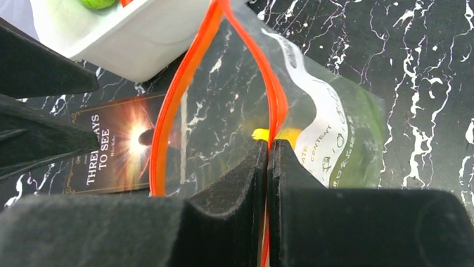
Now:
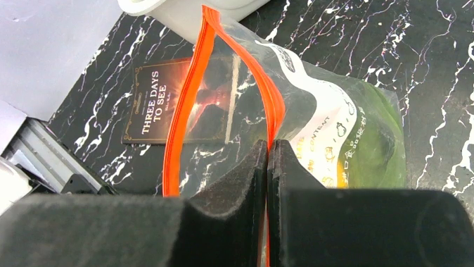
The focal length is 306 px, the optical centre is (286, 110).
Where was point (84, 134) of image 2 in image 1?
[16, 193]
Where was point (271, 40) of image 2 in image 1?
[217, 71]
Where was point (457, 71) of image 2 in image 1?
[396, 87]
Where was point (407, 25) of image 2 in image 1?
[346, 46]
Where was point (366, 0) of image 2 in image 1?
[305, 24]
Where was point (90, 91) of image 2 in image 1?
hidden
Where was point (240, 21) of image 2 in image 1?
[182, 54]
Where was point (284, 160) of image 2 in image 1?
on the gripper
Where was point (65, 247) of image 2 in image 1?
on the gripper
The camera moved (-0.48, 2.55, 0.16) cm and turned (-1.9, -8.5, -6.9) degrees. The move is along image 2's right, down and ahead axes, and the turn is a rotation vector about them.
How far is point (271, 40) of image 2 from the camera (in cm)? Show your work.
Match in image 1: (217, 71)
Lens distortion: small
Corrected for the turn = (217, 71) rotated by (1.9, 8.5, 6.9) degrees = (269, 56)
Disparity in y = 56 - 40 = 16 px
Pixels from centre = 56 - 110 = -54 px
Depth = (focal length × move down - pixels from centre × move ahead) / disparity = (306 × 2.55 - (-54) × 0.16) / 16 = (780.3 - (-8.64)) / 16 = 788.94 / 16 = 49.3 cm
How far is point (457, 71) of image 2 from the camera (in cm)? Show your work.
Match in image 1: (396, 87)
Lens distortion: small
Corrected for the turn = (396, 87) rotated by (1.9, 8.5, 6.9) degrees = (454, 92)
Disparity in y = 92 - 71 = 21 px
Pixels from centre = 92 - 110 = -18 px
Depth = (focal length × move down - pixels from centre × move ahead) / disparity = (306 × 2.55 - (-18) × 0.16) / 21 = (780.3 - (-2.88)) / 21 = 783.18 / 21 = 37.3 cm
